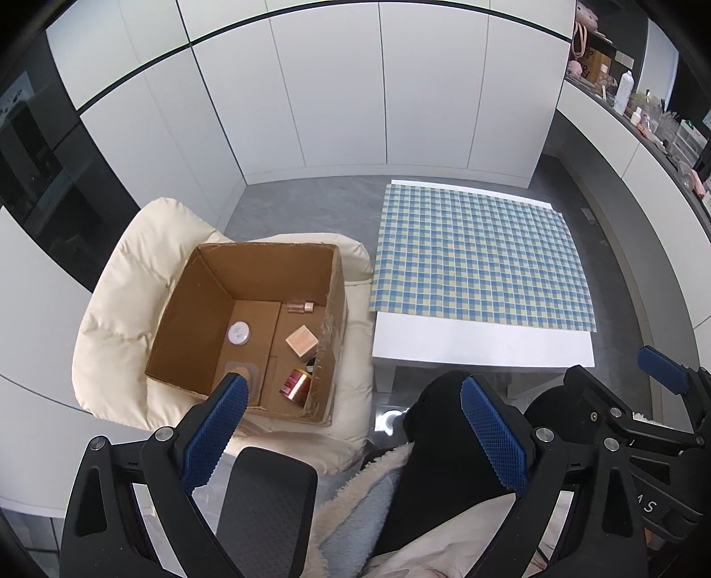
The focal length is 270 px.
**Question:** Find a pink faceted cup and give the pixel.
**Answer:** No pink faceted cup in view, so I can't say.

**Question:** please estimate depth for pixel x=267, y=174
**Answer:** 1.498m

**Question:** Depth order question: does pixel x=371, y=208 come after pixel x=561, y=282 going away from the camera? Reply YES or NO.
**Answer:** YES

